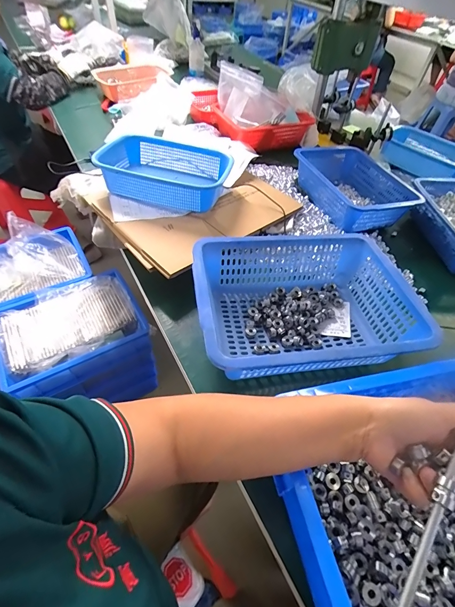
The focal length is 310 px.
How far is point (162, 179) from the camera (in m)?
0.713
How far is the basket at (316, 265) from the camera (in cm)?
54.9
